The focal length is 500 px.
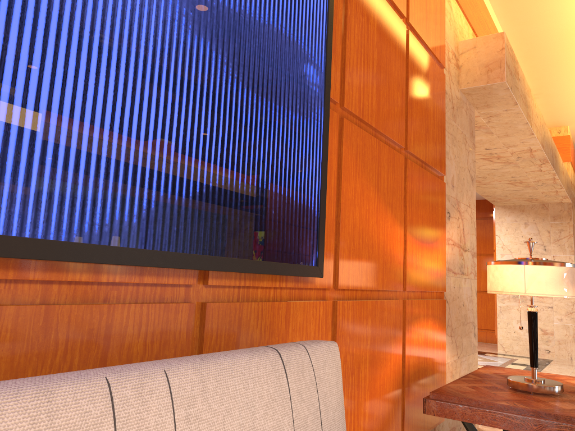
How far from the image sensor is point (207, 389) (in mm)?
1037

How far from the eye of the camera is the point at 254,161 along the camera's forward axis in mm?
1560

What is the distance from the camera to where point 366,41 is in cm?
246

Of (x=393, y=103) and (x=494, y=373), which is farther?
(x=494, y=373)

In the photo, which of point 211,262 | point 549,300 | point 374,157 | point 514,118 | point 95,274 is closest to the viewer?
point 95,274

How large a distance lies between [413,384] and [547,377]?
3.09 ft

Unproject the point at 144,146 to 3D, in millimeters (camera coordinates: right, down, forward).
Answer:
(-345, -119, 1197)

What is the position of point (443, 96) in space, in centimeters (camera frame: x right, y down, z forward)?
(111, -70, 353)

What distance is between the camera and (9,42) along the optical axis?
37.0 inches

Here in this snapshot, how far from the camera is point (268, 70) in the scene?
5.41 feet

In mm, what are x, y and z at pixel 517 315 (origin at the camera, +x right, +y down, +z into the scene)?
(4211, 2190, 9111)

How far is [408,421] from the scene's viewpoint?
2.67m

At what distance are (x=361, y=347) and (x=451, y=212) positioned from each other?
1825 millimetres

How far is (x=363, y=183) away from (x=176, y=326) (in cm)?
128

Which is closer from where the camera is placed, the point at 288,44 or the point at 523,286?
the point at 288,44

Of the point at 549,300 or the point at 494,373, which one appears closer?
the point at 494,373

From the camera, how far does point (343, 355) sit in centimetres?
209

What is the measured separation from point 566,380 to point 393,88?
2.04m

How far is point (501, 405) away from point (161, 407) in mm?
1891

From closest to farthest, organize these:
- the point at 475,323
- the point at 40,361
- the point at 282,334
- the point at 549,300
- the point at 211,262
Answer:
1. the point at 40,361
2. the point at 211,262
3. the point at 282,334
4. the point at 475,323
5. the point at 549,300

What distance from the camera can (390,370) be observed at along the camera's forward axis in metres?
2.50

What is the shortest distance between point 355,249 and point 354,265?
7 cm

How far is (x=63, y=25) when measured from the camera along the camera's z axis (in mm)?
1034
